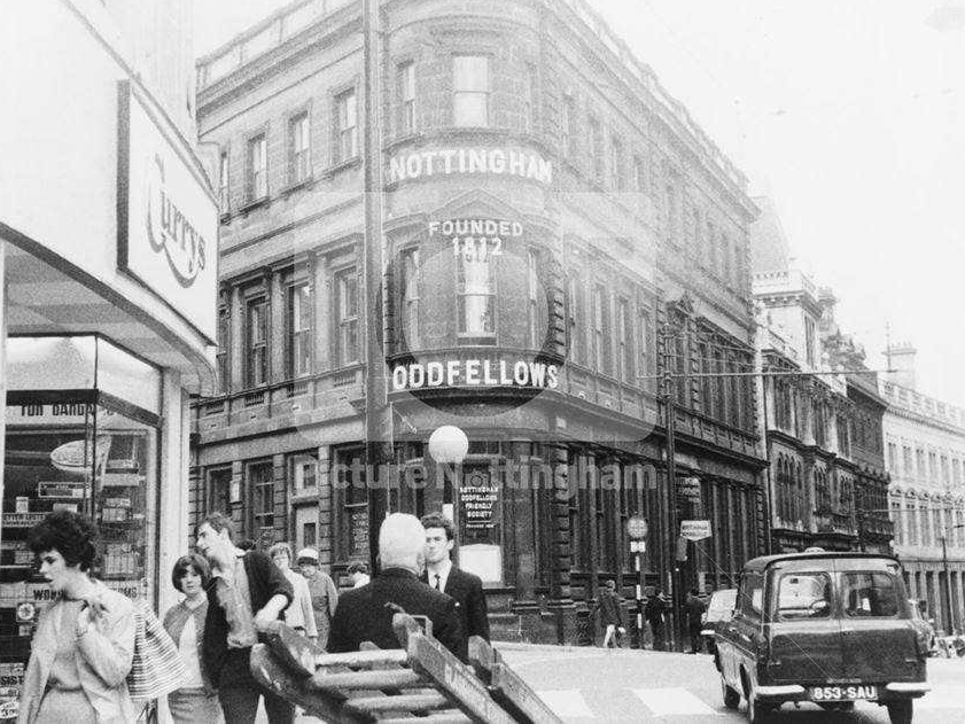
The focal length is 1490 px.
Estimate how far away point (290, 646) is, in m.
4.96
